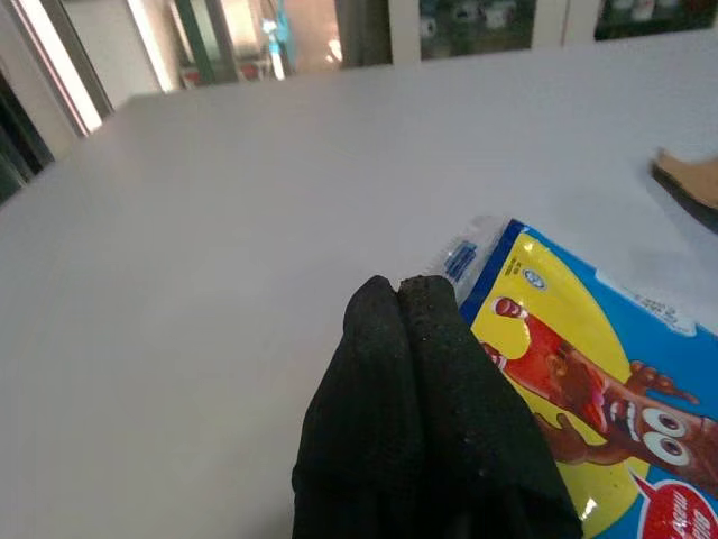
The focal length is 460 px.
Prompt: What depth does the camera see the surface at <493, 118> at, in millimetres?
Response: 406 millimetres

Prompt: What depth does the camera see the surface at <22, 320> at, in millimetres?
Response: 278 millimetres

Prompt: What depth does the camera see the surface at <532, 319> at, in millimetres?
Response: 126 millimetres

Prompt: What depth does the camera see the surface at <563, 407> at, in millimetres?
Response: 115 millimetres

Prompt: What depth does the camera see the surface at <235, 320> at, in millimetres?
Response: 254 millimetres

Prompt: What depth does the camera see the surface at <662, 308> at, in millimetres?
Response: 143 millimetres

